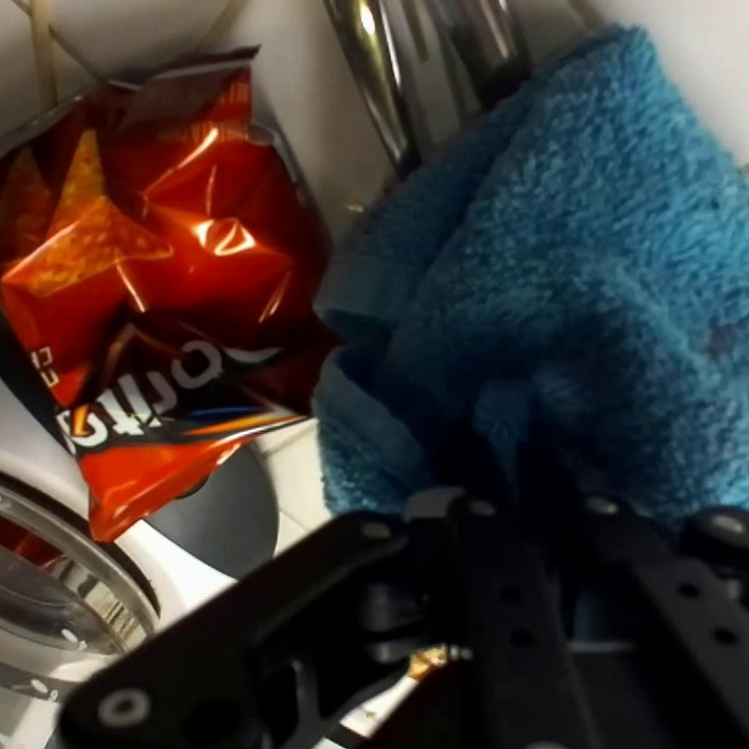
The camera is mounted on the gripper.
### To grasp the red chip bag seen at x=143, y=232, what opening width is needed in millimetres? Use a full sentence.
The true width of the red chip bag seen at x=143, y=232 is 88 millimetres.

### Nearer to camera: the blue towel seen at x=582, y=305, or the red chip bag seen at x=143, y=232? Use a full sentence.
The blue towel seen at x=582, y=305 and the red chip bag seen at x=143, y=232 differ in depth, and the closer of them is the blue towel.

